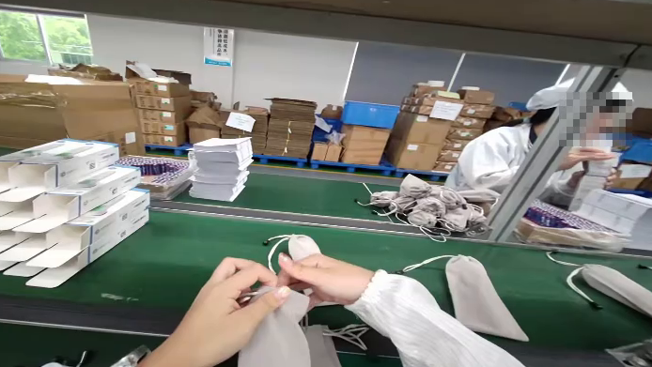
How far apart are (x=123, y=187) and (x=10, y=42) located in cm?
1029.3

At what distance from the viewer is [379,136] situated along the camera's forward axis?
3347mm

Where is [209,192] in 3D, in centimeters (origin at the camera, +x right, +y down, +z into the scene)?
(-28.2, 2.8, 67.4)

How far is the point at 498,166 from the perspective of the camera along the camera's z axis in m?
1.08

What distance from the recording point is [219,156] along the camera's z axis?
2.105ft

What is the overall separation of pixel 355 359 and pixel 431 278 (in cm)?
25.9

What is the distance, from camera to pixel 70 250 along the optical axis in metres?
0.37

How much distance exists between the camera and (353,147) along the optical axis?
11.312 feet

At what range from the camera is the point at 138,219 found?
1.664 ft

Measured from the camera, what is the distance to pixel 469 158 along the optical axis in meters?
1.15

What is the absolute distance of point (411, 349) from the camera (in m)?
0.24

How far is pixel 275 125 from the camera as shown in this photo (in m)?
3.17

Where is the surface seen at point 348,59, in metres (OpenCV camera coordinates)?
(0.274, -2.225, 4.127)

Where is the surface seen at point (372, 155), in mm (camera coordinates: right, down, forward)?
(505, -412, 3436)
